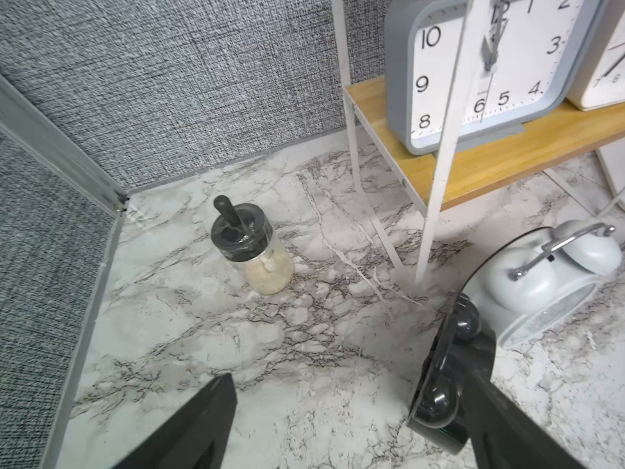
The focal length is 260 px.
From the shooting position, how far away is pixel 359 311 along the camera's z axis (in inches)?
12.60

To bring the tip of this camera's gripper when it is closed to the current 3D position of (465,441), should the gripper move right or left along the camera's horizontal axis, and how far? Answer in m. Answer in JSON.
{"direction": "right", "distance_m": 0.099}

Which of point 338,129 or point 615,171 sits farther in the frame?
point 338,129

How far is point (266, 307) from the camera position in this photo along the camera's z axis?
352 mm

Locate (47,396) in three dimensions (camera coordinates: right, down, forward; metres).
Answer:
(-0.320, 0.185, 0.359)

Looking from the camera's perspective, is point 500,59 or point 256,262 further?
point 256,262

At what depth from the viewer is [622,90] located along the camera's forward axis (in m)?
0.189

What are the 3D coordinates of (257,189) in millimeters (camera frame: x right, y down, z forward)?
(-94, -74, 486)

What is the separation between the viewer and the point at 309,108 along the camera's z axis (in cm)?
54.1

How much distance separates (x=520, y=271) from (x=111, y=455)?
1.419 feet

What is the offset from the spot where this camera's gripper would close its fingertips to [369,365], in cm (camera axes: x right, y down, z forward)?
(5.3, 8.5, 19.1)

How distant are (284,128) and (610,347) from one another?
0.584 metres

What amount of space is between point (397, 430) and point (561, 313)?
0.200 meters

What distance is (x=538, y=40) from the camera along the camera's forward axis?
170 millimetres

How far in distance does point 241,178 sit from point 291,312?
0.278 metres

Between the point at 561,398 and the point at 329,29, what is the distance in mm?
574

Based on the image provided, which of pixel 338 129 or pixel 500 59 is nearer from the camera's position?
pixel 500 59

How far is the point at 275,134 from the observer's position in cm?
56.7

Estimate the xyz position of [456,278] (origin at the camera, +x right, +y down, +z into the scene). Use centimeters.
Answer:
(18.4, 5.2, 31.3)

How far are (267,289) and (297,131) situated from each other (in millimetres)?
351

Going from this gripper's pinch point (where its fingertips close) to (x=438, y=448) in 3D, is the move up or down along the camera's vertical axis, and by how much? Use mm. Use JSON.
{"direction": "down", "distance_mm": 138}

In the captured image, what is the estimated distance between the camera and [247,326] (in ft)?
1.129

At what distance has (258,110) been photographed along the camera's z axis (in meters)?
0.533

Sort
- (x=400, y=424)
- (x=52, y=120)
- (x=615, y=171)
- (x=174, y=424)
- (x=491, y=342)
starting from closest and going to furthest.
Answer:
(x=174, y=424), (x=491, y=342), (x=400, y=424), (x=615, y=171), (x=52, y=120)

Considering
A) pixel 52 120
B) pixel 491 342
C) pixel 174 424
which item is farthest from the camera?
pixel 52 120

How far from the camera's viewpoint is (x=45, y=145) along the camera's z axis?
49.2cm

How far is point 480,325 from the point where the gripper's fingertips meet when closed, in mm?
153
